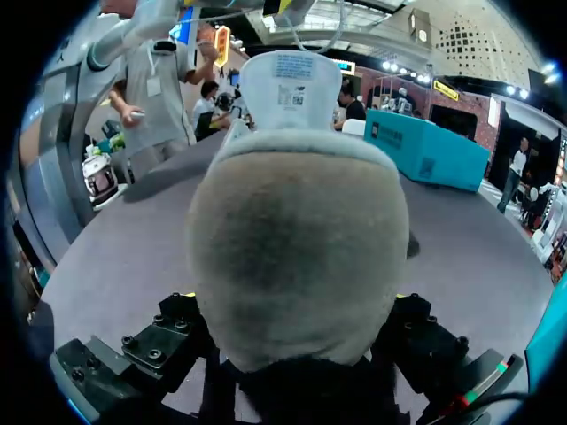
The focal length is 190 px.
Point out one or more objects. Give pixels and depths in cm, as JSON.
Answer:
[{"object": "shoe", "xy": [297, 230], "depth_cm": 4.7}]

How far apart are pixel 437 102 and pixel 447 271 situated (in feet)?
20.741

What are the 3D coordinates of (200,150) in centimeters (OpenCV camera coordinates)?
(-30.0, -21.3, 50.4)

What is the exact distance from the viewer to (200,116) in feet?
5.151

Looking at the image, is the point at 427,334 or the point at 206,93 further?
the point at 206,93

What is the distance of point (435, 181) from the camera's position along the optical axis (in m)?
0.354

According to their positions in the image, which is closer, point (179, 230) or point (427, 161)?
point (179, 230)

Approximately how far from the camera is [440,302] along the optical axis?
0.121m

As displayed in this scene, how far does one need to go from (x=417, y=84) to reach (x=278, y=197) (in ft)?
21.360

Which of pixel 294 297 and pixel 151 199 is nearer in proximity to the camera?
pixel 294 297

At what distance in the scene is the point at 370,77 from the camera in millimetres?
4267

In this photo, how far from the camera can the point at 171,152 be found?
2.446 feet

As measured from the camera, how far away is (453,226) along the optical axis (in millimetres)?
221

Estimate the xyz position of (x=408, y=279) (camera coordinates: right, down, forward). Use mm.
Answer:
(107, 59, 147)

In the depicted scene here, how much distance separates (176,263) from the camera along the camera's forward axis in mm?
150

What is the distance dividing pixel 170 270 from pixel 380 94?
6.306 meters

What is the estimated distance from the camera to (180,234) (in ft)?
0.608

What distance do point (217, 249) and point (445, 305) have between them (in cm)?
18.8
